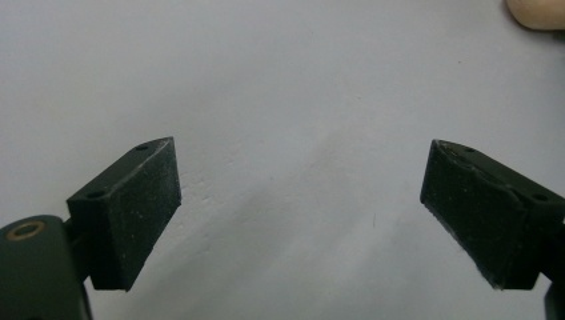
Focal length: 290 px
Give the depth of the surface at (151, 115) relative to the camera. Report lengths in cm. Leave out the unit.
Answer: 15.7
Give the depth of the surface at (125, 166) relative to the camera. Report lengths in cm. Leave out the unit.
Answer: 7.8
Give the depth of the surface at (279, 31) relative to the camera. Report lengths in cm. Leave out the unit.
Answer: 19.2
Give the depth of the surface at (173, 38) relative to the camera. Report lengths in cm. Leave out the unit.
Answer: 18.1
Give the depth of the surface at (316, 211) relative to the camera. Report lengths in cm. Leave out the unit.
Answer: 14.4
